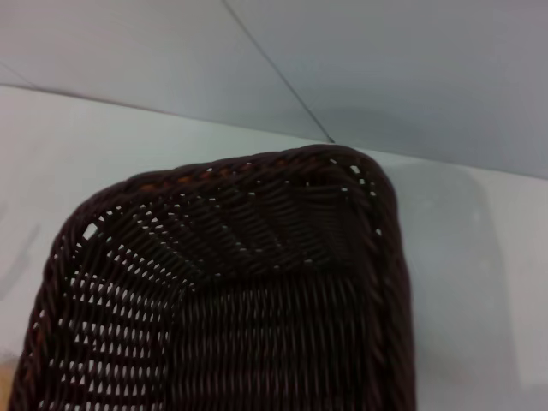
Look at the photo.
how far the spot at pixel (267, 276) from the spot at pixel (179, 302)
In centimetres, please. Roughly is fine.
9 cm
What's the z-distance of the spot at pixel (253, 273) from the camera, in centimetres? Roughly is fine.
44 cm
Depth reading at the spot at pixel (267, 276), in centimetres? Roughly is fine.
44 cm
How far does the spot at pixel (179, 302) lie from the point of view of this shot, in centimetres? Roughly is fine.
46 cm
